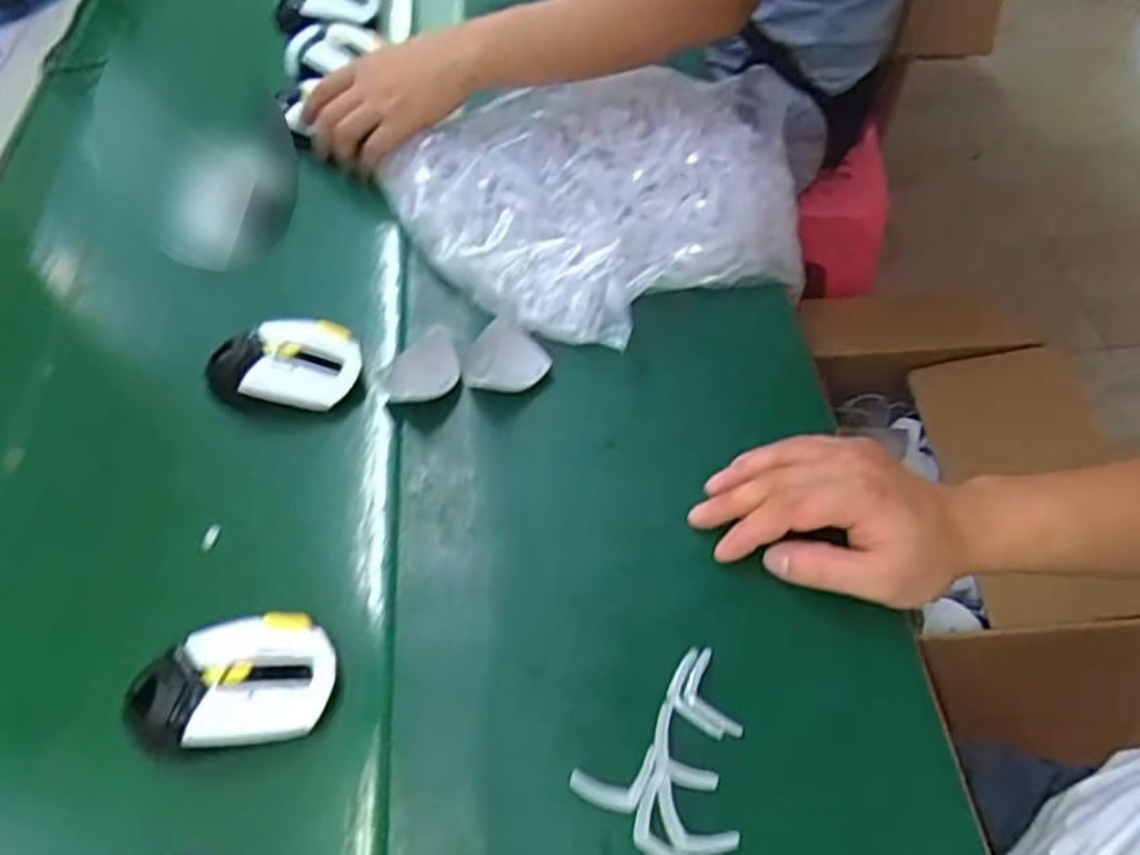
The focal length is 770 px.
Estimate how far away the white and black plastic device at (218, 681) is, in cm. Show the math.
Edge pixels: (126, 696), (338, 669)
True size ≈ 12.0 cm
Apparent size = √((338 - 126)² + (696 - 669)²) = 214 px
Distance from the camera = focal length × true size / apparent size = 770 × 12.0 / 214 = 43.2 cm
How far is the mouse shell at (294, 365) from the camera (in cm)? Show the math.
Edge pixels: (212, 355), (361, 373)
True size ≈ 11.1 cm
Apparent size = √((361 - 212)² + (373 - 355)²) = 150 px
Distance from the camera = focal length × true size / apparent size = 770 × 11.1 / 150 = 57.0 cm
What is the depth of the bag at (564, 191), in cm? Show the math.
Edge pixels: (377, 180), (802, 109)
True size ≈ 36.1 cm
Apparent size = √((802 - 377)² + (180 - 109)²) = 431 px
Distance from the camera = focal length × true size / apparent size = 770 × 36.1 / 431 = 64.5 cm
